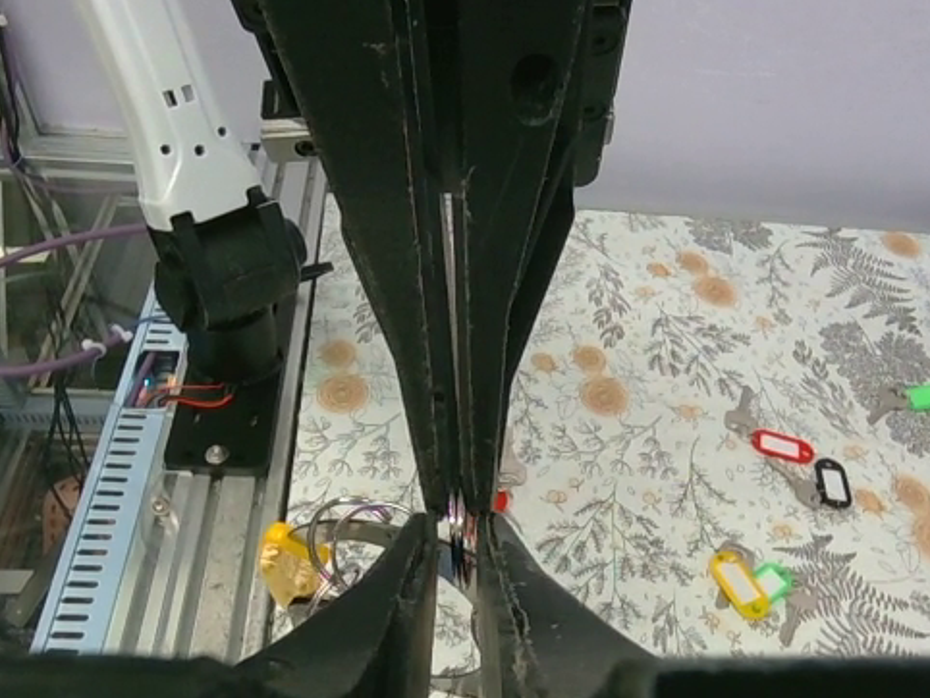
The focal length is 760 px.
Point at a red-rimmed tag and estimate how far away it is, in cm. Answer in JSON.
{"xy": [774, 444], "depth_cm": 57.4}
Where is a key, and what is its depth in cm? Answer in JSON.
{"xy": [894, 400], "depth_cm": 62.2}
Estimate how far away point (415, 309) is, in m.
0.129
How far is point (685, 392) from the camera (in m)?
0.604
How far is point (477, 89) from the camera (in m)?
0.111
